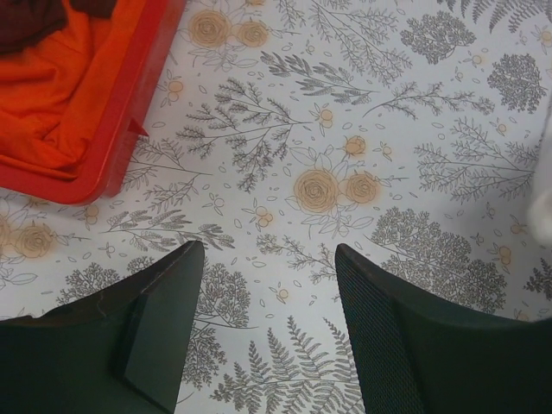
Can you tell me whether the surface at (424,122) or the surface at (99,102) is closer to the camera?
surface at (99,102)
Can you tell me whether the surface at (519,216) or the surface at (15,252) is closer to the camera?
surface at (15,252)
how far away is the surface at (309,76) from the camera in this shot
Answer in cm. A rough figure will do. Digits only.
31
